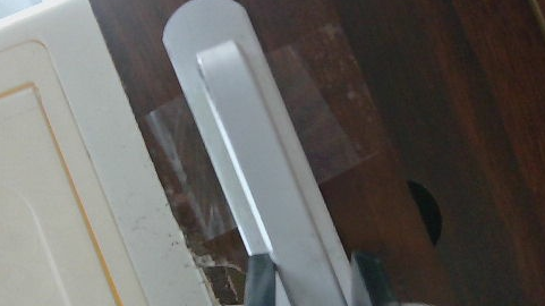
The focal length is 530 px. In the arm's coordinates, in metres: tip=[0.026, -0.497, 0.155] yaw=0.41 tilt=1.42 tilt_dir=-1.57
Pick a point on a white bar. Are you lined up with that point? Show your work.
White bar: pixel (246, 132)
Going straight down, the gripper lands at: (332, 263)
Error right in the image ≈ -0.043 m
Error up in the image ≈ 0.017 m
Image right, in the arm's axes = (cos(yaw), sin(yaw)) = (cos(0.41), sin(0.41)) = (0.917, 0.399)
Image up, in the arm's axes = (-sin(yaw), cos(yaw)) = (-0.399, 0.917)
Move = error right * image right + error up * image up = -0.043 * (0.917, 0.399) + 0.017 * (-0.399, 0.917) = (-0.046, -0.002) m
New position = tip + move = (0.026, -0.497) + (-0.046, -0.002) = (-0.020, -0.499) m
Length of the move = sqrt((-0.046)^2 + (-0.002)^2) = 0.046 m
Lined up (within 0.02 m)? 0.046 >= 0.02, so no
